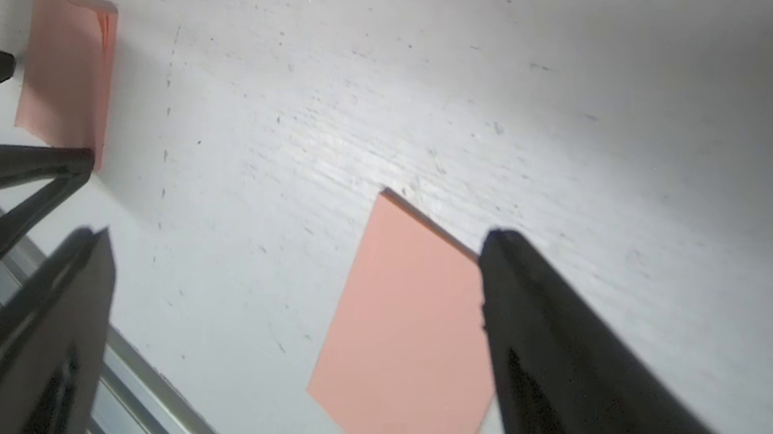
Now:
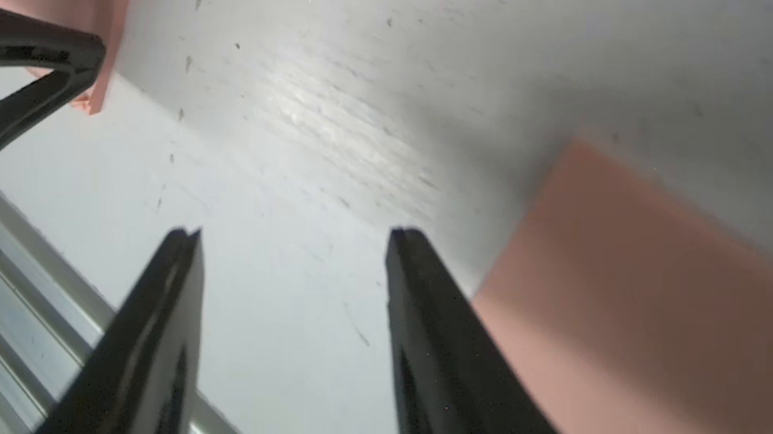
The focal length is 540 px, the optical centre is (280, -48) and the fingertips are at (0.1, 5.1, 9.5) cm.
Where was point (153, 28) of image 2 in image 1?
[136, 126]
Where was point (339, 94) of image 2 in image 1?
[254, 171]
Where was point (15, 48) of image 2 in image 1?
[30, 171]
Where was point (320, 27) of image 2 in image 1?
[240, 125]
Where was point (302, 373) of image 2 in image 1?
[248, 378]
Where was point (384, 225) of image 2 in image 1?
[286, 263]
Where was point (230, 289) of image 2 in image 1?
[199, 317]
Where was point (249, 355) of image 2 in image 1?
[215, 369]
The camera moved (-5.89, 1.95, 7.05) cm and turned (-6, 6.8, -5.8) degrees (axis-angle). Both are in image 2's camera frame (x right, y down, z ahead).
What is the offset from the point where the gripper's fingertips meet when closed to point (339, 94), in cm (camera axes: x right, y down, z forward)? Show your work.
In image 1: (254, 171)
Lens distortion: small
Without the rotation = (254, 171) rotated by (6, -6.8, 5.8) degrees = (172, 104)
Parallax in x = 172 − 339 = -167 px
Pixels from centre = 172 − 280 = -108 px
Depth = (focal length × move right − pixels from centre × move ahead) / parallax = (540 × (-5.89) − (-108) × 7.05) / (-167) = (-3180.6 − (-761.4)) / (-167) = -2419.2 / (-167) = 14.5 cm
Right of the camera ≈ 1.6 cm
Down from the camera ≈ 3.5 cm
Offset = (right, down, depth) − fingertips = (1.6, 3.5, 14.5) − (0.1, 5.1, 9.5) = (1.5, -1.6, 5.0) cm
Would the fingertips close on that exact spot? no
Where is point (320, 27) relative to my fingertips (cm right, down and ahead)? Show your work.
In image 1: (240, 125)
Lens distortion: small
Without the rotation = (240, 125) rotated by (6, -6.8, 5.8) degrees = (162, 59)
Parallax in x = 162 − 320 = -158 px
Pixels from centre = 162 − 280 = -118 px
Depth = (focal length × move right − pixels from centre × move ahead) / parallax = (540 × (-5.89) − (-118) × 7.05) / (-158) = (-3180.6 − (-831.9)) / (-158) = -2348.7 / (-158) = 14.9 cm
Right of the camera ≈ 1.1 cm
Down from the camera ≈ 1.9 cm
Offset = (right, down, depth) − fingertips = (1.1, 1.9, 14.9) − (0.1, 5.1, 9.5) = (1.0, -3.2, 5.4) cm
Would the fingertips close on that exact spot? no
